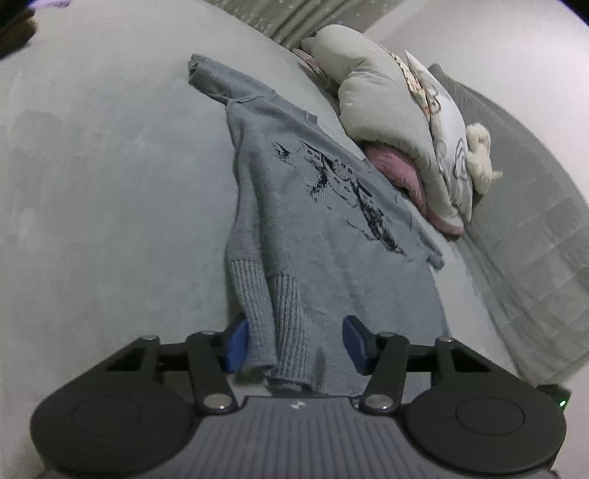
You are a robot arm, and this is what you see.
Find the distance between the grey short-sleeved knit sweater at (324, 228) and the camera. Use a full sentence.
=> From where the picture was taken, the grey short-sleeved knit sweater at (324, 228) is about 29.0 centimetres away.
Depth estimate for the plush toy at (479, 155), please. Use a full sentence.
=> The distance between the lens and the plush toy at (479, 155) is 80.0 centimetres.
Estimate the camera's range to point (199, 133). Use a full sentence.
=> Along the camera's viewing axis, point (199, 133) is 23.7 centimetres out.
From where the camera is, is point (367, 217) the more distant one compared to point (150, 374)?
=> Yes
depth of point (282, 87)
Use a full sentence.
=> By my estimate, point (282, 87) is 55.8 centimetres from the camera.
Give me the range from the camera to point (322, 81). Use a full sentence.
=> In this image, the depth of point (322, 81) is roughly 112.7 centimetres.
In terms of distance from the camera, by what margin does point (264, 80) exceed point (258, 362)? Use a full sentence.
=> Compared with point (258, 362), point (264, 80) is farther from the lens by 36.0 centimetres.
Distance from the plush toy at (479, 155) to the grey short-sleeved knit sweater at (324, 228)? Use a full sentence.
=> The Euclidean distance from the grey short-sleeved knit sweater at (324, 228) to the plush toy at (479, 155) measures 88.8 centimetres.
